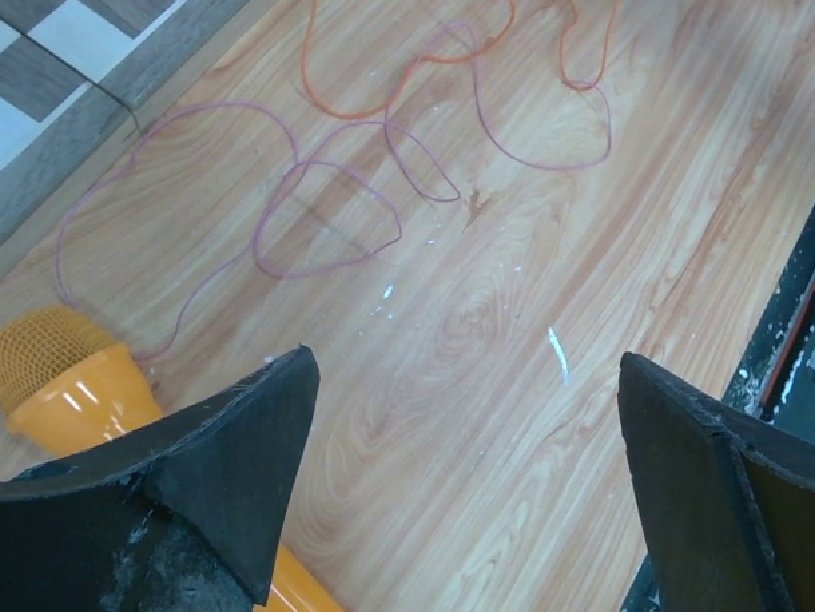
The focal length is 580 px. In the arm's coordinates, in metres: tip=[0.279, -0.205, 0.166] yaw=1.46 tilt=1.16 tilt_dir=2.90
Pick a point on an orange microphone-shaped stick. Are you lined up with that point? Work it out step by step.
Orange microphone-shaped stick: pixel (64, 381)
Where the gripper would land, going straight down: (371, 401)
Gap right in the picture ~ -0.122 m
Gap up in the picture ~ 0.001 m
Picture right, in the arm's axes = (cos(yaw), sin(yaw)) = (cos(1.46), sin(1.46)) = (0.111, 0.994)
Picture up, in the arm's axes = (-sin(yaw), cos(yaw)) = (-0.994, 0.111)
Move = gap right * picture right + gap up * picture up = -0.122 * (0.111, 0.994) + 0.001 * (-0.994, 0.111) = (-0.015, -0.121) m
New position = tip + move = (0.279, -0.205) + (-0.015, -0.121) = (0.264, -0.326) m
Distance to move = sqrt((-0.015)**2 + (-0.121)**2) = 0.122 m
Lined up (within 0.02 m)? 0.122 >= 0.02, so no
